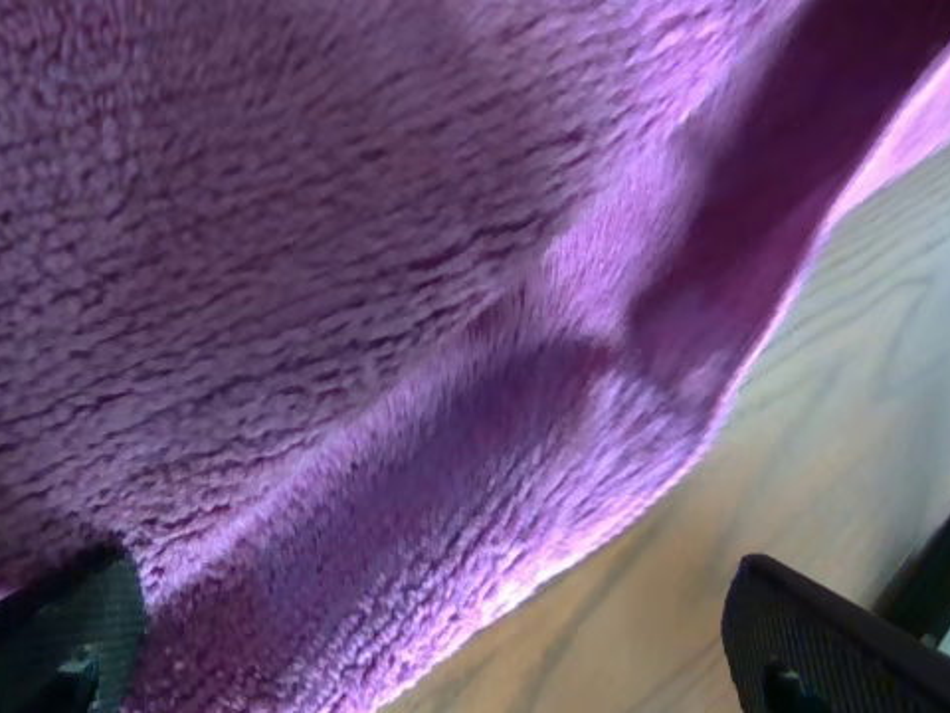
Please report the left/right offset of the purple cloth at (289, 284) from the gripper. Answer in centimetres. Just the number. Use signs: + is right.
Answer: -2.1
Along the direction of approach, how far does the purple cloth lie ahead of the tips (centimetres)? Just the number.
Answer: 2.7
